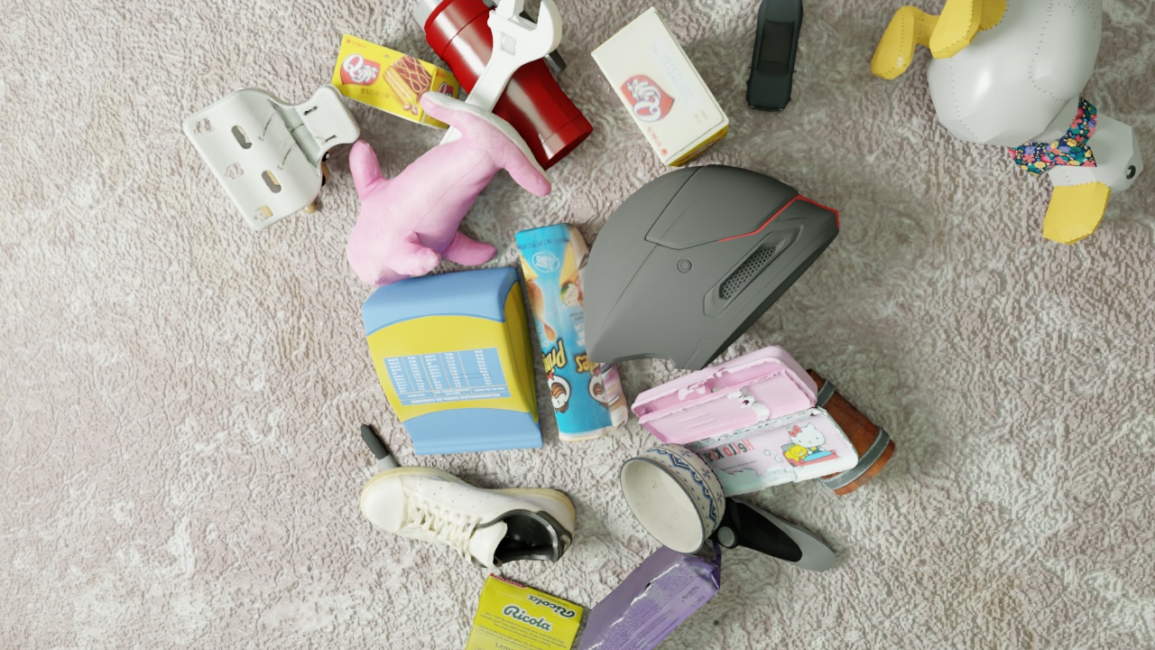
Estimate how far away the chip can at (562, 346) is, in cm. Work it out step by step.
Edge pixels: (547, 225), (596, 437)
True size parallel to the image plane ≈ 23.2 cm
Size in the image = sqrt((596 - 547)^2 + (437 - 225)^2) = 218 px
Focal length ≈ 830 px
Distance from the camera = focal length * true size / size in the image = 830 * 23.2 / 218 = 88.3 cm
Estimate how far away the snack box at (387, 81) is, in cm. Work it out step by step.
Edge pixels: (338, 54), (456, 96)
True size parallel to the image plane ≈ 13.1 cm
Size in the image = sqrt((456 - 338)^2 + (96 - 54)^2) = 125 px
Distance from the camera = focal length * true size / size in the image = 830 * 13.1 / 125 = 87.0 cm
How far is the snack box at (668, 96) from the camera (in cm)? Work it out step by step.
Edge pixels: (621, 29), (703, 151)
True size parallel to the image plane ≈ 13.3 cm
Size in the image = sqrt((703 - 621)^2 + (151 - 29)^2) = 147 px
Distance from the camera = focal length * true size / size in the image = 830 * 13.3 / 147 = 75.1 cm
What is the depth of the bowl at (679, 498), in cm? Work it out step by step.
Edge pixels: (629, 458), (708, 537)
True size parallel to the image plane ≈ 11.7 cm
Size in the image = sqrt((708 - 629)^2 + (537 - 458)^2) = 112 px
Distance from the camera = focal length * true size / size in the image = 830 * 11.7 / 112 = 86.7 cm
